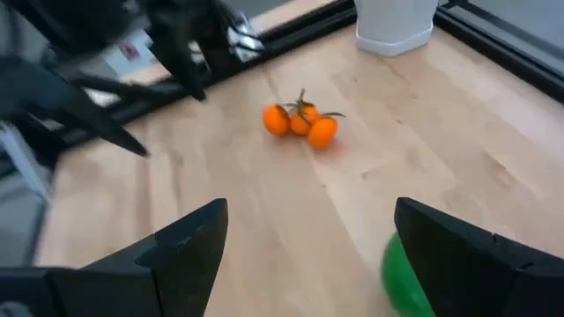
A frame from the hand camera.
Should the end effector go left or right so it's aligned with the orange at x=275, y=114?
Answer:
left
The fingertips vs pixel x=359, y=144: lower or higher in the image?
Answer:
lower
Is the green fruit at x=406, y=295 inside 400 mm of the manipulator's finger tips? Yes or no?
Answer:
yes
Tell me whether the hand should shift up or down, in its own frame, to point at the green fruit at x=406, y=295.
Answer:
down
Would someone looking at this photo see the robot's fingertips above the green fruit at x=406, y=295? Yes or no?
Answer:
yes
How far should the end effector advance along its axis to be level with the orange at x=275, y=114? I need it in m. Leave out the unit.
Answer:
0.300
